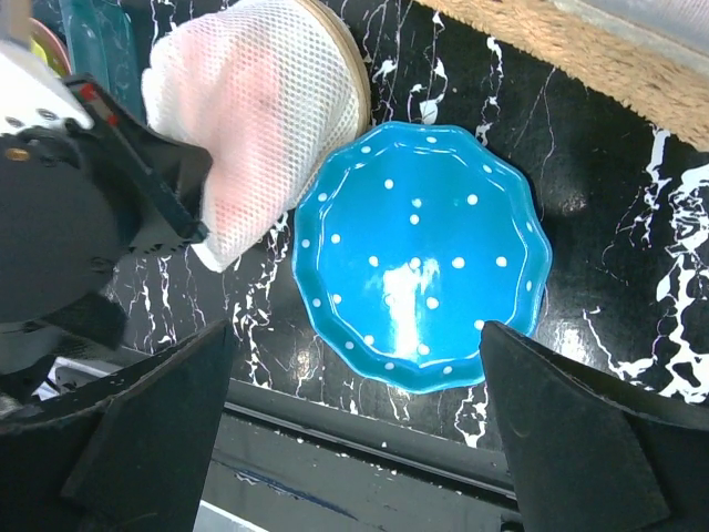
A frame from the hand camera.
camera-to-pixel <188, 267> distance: 45.9 cm
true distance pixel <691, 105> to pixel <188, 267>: 43.0 cm
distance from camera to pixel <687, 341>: 26.2 cm
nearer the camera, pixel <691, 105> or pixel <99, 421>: Pixel <99, 421>
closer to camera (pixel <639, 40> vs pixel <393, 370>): Pixel <639, 40>
